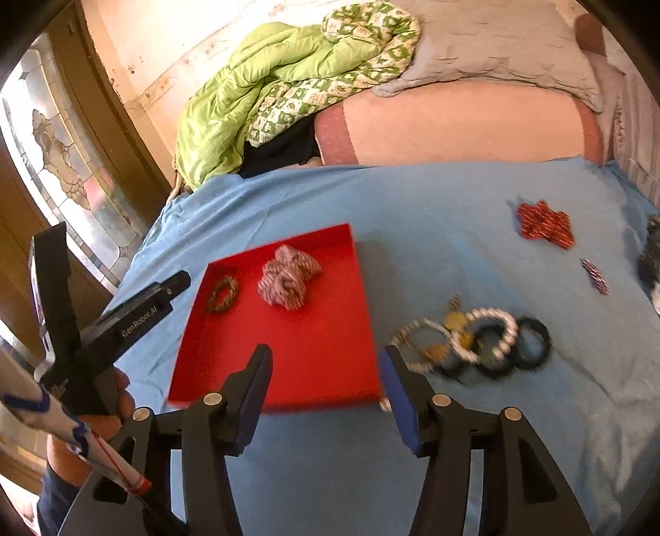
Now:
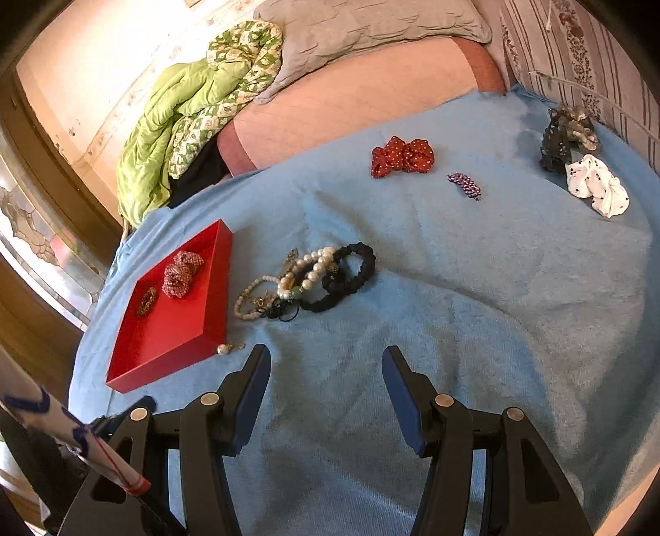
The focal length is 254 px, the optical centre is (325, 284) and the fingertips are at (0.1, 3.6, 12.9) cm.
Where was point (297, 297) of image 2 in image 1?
[481, 362]
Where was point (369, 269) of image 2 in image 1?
[546, 350]
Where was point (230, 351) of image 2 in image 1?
[392, 406]
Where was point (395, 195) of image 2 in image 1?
[546, 268]
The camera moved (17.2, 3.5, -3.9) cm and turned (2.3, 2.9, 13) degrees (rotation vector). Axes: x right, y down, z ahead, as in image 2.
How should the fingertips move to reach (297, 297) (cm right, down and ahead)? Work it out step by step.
In image 1: (481, 362)
Lens distortion: too large to triangulate
Estimated depth: about 23.5 cm
Right of the camera = (x - centre x) * depth / focal length = (297 - 325) * 23.5 / 254 = -2.6 cm
Down from the camera = (y - centre y) * depth / focal length = (297 - 284) * 23.5 / 254 = 1.2 cm
Offset = (right, down, depth) - fingertips = (-2.6, 1.2, 23.5) - (0.1, 3.6, 12.9) = (-2.7, -2.4, 10.6) cm
Would closing now pinch that exact spot? no
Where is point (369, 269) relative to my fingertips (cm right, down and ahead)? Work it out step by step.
In image 1: (546, 350)
Lens distortion: too large to triangulate
Estimated depth: about 20.9 cm
Right of the camera = (x - centre x) * depth / focal length = (369 - 325) * 20.9 / 254 = 3.6 cm
Down from the camera = (y - centre y) * depth / focal length = (269 - 284) * 20.9 / 254 = -1.2 cm
Offset = (right, down, depth) - fingertips = (3.6, -1.2, 20.9) - (0.1, 3.6, 12.9) = (3.5, -4.8, 8.0) cm
Would closing now pinch that exact spot? no
